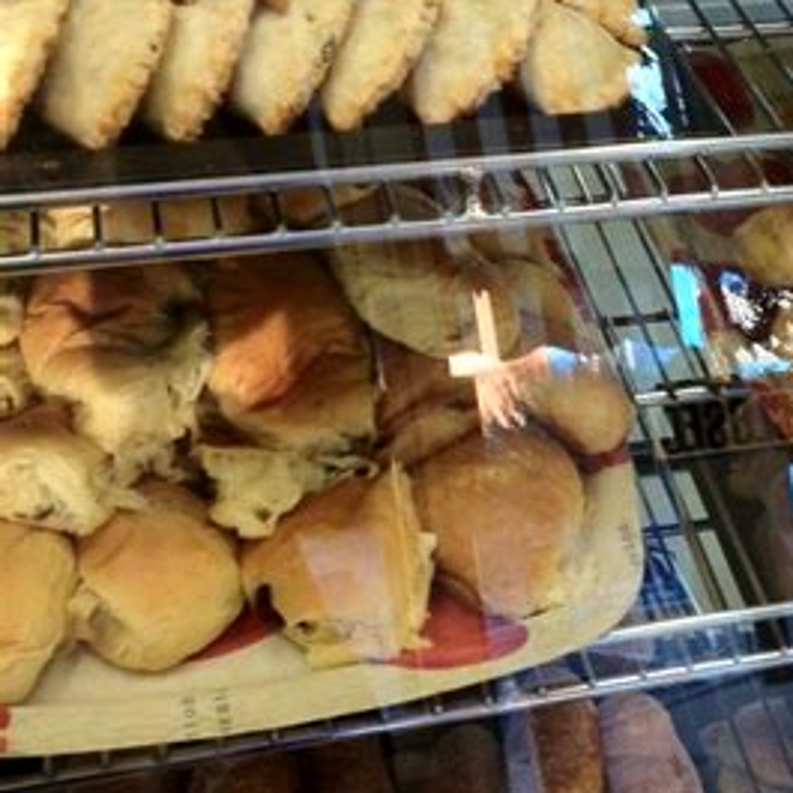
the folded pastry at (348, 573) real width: 8.1 centimeters
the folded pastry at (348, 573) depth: 118.6 centimeters
